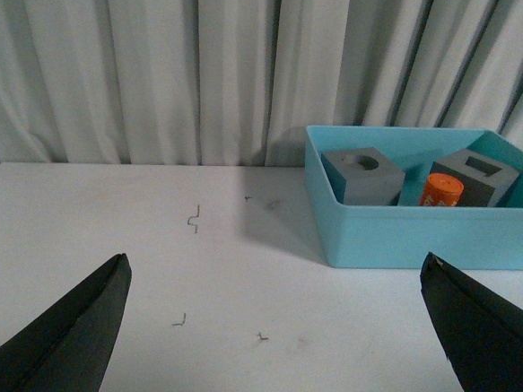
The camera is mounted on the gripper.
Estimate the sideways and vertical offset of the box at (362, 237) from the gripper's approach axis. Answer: It's 143 mm right and 200 mm down in the gripper's frame.
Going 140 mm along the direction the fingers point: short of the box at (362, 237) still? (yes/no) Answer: yes
